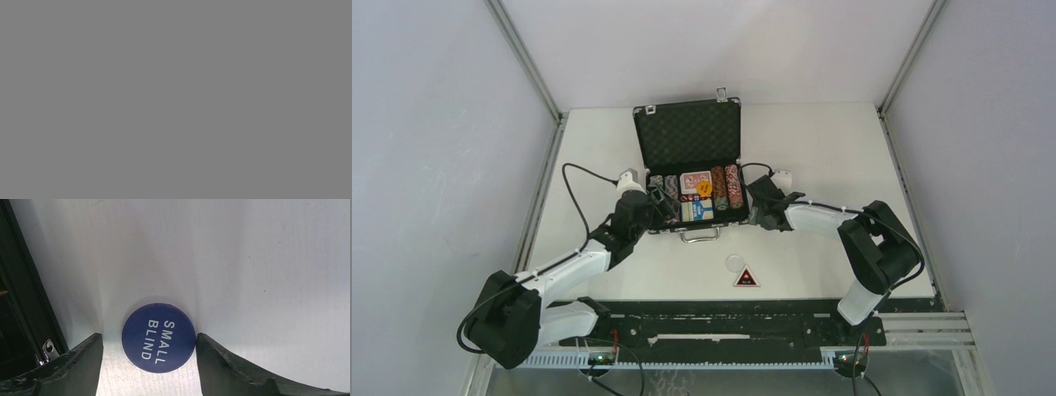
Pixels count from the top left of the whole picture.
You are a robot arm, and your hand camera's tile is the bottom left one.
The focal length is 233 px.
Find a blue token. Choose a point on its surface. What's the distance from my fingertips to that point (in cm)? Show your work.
Where the fingertips would meet: at (149, 337), depth ≈ 14.9 cm
Blue token: at (159, 337), depth ≈ 14.9 cm
Forward = object depth - fingertip depth = 14.9 - 14.9 = 0.0 cm
Right of the fingertips ≈ 0.6 cm
Down from the fingertips ≈ 0.0 cm
Total distance = √(forward² + right² + down²) = √(0.0² + 0.6² + 0.0²) = 0.6 cm
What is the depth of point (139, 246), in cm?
13.6
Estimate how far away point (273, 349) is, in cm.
15.0
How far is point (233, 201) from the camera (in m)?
0.127
